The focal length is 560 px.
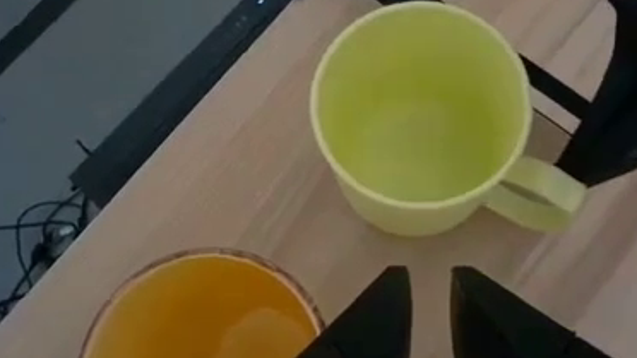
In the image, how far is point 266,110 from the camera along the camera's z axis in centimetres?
30.5

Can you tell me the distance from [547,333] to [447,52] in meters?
0.172

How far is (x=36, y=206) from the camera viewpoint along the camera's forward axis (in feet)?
4.639

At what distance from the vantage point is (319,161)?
0.973 feet

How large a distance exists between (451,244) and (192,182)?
0.139 m

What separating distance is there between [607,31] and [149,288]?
1.421 feet

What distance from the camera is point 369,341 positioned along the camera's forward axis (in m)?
0.072

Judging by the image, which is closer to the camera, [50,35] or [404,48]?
[404,48]

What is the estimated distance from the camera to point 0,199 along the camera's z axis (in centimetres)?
143.3

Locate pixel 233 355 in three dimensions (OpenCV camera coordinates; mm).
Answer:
(-39, 83, 262)

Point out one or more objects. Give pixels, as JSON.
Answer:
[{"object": "mug", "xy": [422, 115]}, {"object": "orange cup", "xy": [199, 324]}]

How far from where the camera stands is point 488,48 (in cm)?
21.1

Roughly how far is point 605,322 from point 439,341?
0.649 feet

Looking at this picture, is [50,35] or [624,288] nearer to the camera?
[624,288]

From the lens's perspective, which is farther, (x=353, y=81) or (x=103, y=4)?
(x=103, y=4)

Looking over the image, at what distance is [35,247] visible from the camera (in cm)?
139.1

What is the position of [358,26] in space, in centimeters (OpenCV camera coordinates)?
(1.5, -5.6, 20.7)

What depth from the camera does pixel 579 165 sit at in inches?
8.30
